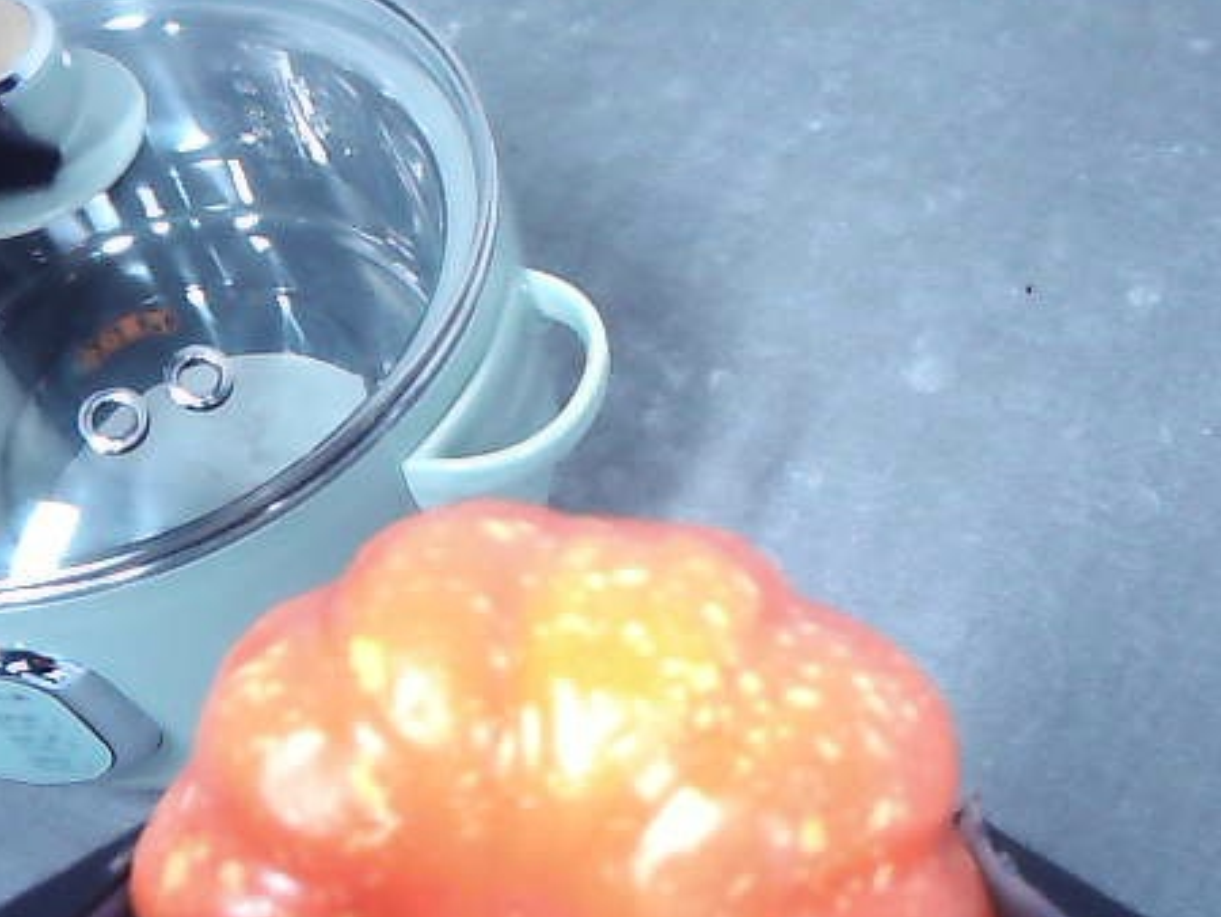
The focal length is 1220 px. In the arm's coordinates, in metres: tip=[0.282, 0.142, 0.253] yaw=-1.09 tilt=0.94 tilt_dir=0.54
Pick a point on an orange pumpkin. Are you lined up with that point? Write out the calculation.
Orange pumpkin: pixel (563, 858)
Spot straight below the gripper: (568, 845)
Gap right in the picture ~ 0.002 m
Gap up in the picture ~ -0.017 m
Picture right, in the arm's axes = (cos(yaw), sin(yaw)) = (cos(-1.09), sin(-1.09)) = (0.462, -0.887)
Picture up, in the arm's axes = (-sin(yaw), cos(yaw)) = (0.887, 0.462)
Move = gap right * picture right + gap up * picture up = 0.002 * (0.462, -0.887) + (-0.017) * (0.887, 0.462) = (-0.014, -0.010) m
Target = tip + move = (0.282, 0.142) + (-0.014, -0.010) = (0.268, 0.132) m
Length of the move = sqrt((-0.014)**2 + (-0.010)**2) = 0.017 m
Lined up (within 0.02 m)? 0.017 < 0.02, so yes
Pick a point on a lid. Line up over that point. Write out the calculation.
Lid: pixel (226, 288)
Spot straight below the gripper: (568, 845)
Gap right in the picture ~ -0.142 m
Gap up in the picture ~ 0.296 m
Picture right, in the arm's axes = (cos(yaw), sin(yaw)) = (cos(-1.09), sin(-1.09)) = (0.462, -0.887)
Picture up, in the arm's axes = (-sin(yaw), cos(yaw)) = (0.887, 0.462)
Move = gap right * picture right + gap up * picture up = -0.142 * (0.462, -0.887) + 0.296 * (0.887, 0.462) = (0.197, 0.263) m
Target = tip + move = (0.282, 0.142) + (0.197, 0.263) = (0.479, 0.405) m
Length of the move = sqrt(0.197**2 + 0.263**2) = 0.329 m
Lined up before the move (within 0.02 m)? 0.329 >= 0.02, so no
